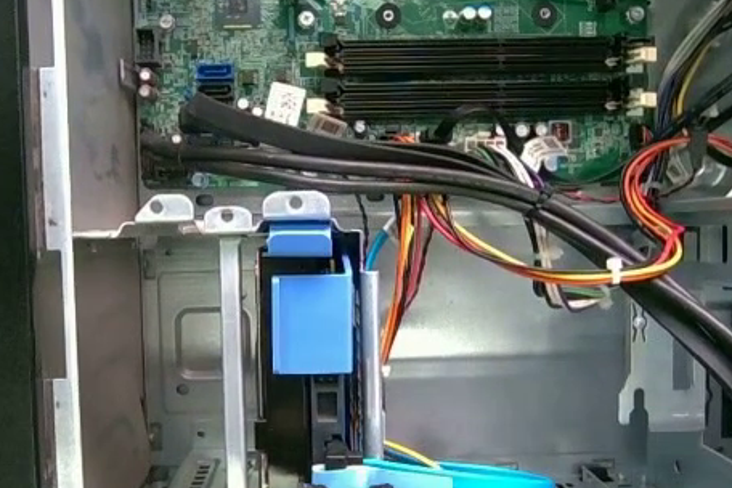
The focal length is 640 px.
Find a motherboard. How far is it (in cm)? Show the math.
Location: (345, 2)
Endpoints: (135, 23), (646, 23)
Span in the image = 646 - 135 = 511 px
Physical span ≈ 24.6 cm
Distance from the camera = focal length · physical span / span in the image = 640 · 24.6 / 511 = 30.8 cm
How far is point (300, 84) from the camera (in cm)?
30.3
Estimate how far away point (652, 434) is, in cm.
31.3
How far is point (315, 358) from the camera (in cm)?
16.7
